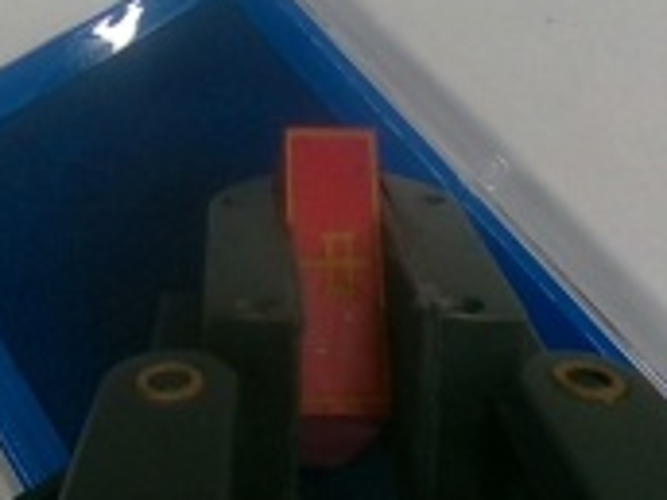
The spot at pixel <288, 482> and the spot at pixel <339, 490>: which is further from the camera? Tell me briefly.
The spot at pixel <339, 490> is the more distant one.
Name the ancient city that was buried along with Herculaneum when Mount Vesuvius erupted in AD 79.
Pompeii
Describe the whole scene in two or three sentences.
A dark grey gripper holds a red block-like object with a gold border and a gold symbol between its jaws. Beneath it is a blue box or tray with a dark interior, set at an angle. A plain, pale surface is visible around the blue container, and the image is dim and slightly blurry.
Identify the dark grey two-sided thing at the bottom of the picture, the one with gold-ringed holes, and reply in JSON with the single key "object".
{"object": "gripper"}
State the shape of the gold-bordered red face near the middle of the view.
A tall, narrow rectangle
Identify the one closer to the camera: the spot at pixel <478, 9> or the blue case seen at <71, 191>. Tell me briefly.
That's the blue case seen at <71, 191>.
